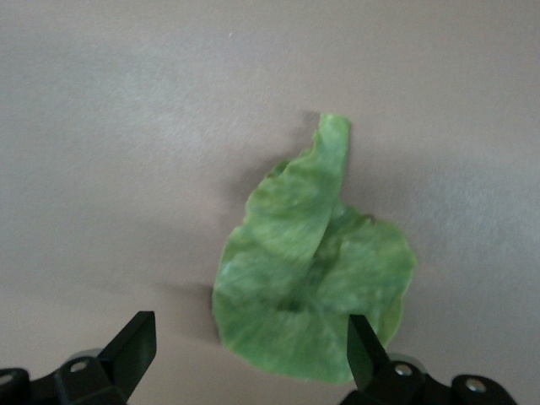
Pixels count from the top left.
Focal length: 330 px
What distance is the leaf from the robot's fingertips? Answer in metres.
0.045 m

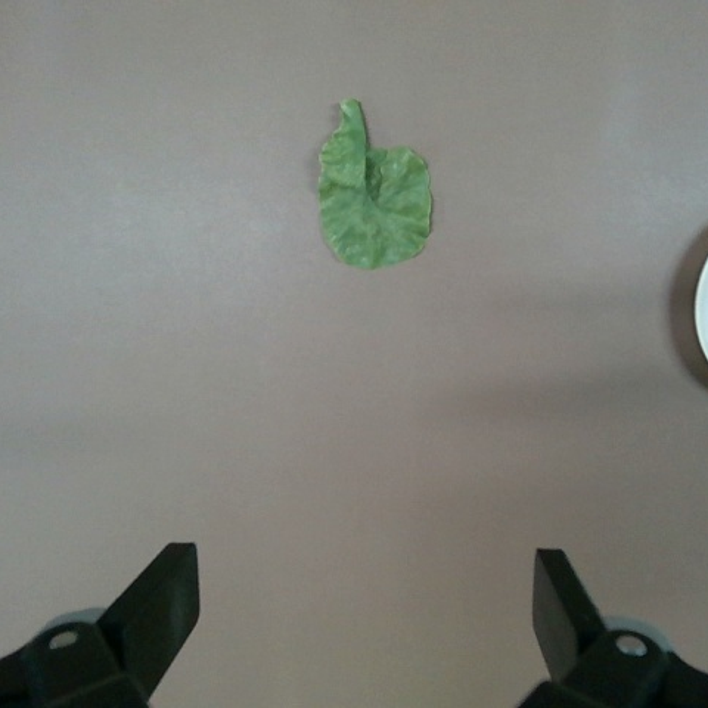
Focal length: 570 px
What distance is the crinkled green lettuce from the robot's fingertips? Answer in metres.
0.420 m

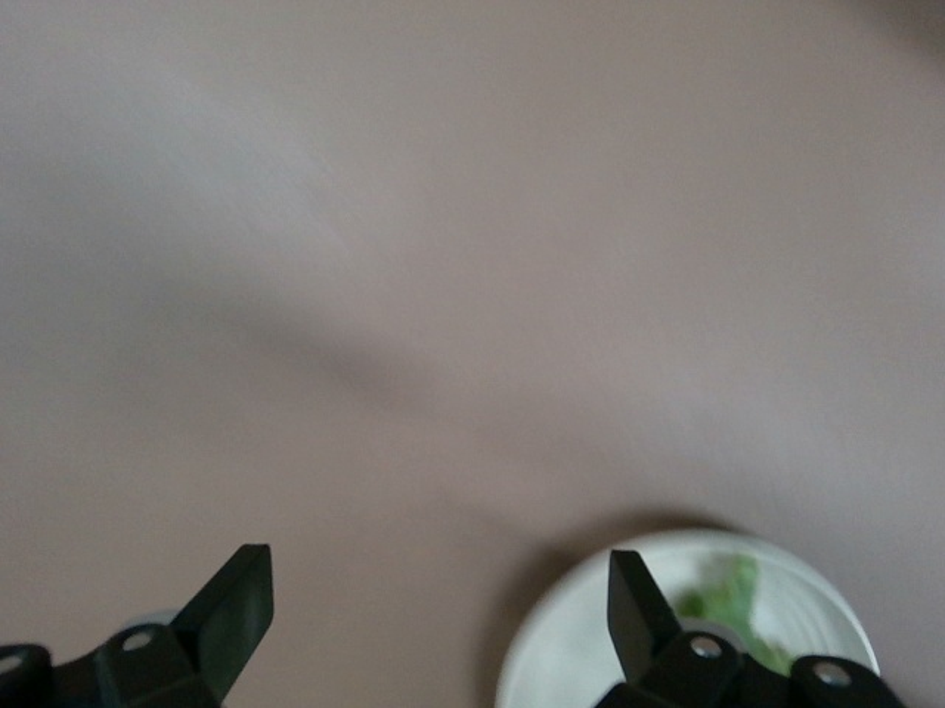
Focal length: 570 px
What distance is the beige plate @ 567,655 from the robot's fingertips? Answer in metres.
0.172 m

